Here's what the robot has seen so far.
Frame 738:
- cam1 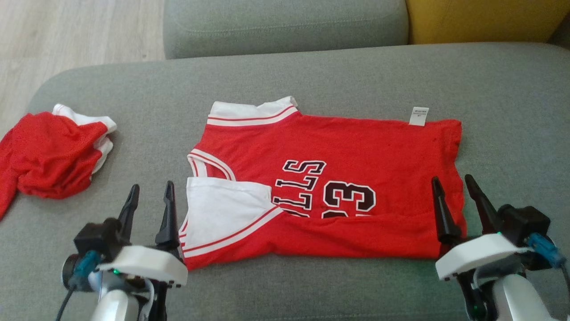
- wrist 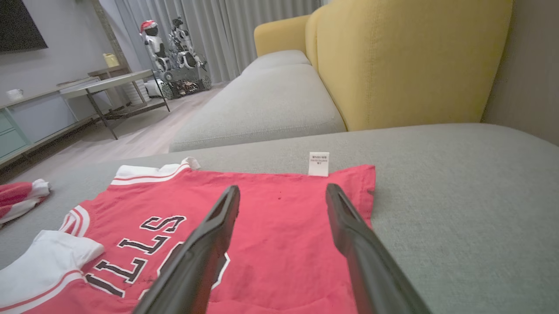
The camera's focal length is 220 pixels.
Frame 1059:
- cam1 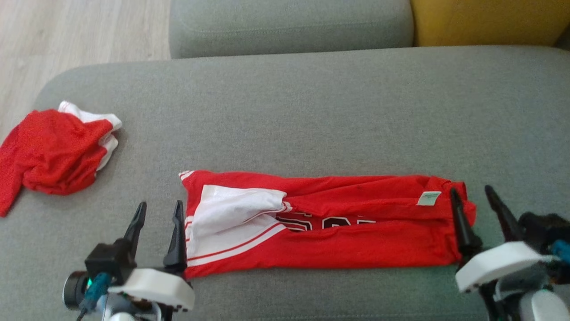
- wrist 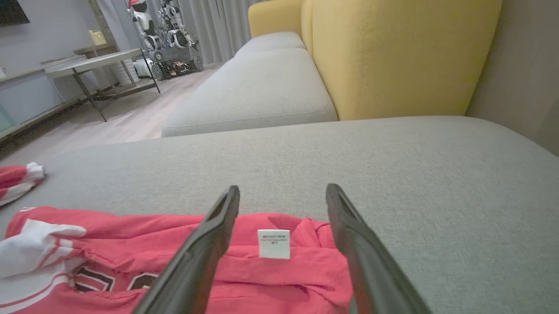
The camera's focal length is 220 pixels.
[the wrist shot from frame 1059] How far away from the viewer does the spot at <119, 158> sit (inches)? 17.1 in
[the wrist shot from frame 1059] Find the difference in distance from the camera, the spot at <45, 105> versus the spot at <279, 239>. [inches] 65.8 in
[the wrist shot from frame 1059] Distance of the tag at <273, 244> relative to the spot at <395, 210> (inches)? 5.9 in
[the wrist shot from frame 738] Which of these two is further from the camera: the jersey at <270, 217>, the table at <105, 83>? the table
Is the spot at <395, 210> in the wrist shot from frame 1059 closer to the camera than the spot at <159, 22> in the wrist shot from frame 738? yes
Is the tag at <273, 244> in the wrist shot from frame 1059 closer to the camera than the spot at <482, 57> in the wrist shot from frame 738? yes
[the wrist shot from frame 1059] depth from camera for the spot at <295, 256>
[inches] 7.4 in
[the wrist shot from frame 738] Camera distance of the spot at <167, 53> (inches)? 129.2 in
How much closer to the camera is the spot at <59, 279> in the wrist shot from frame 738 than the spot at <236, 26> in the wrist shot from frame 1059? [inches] 120.0 in
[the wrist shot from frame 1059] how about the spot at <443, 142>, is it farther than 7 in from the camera yes
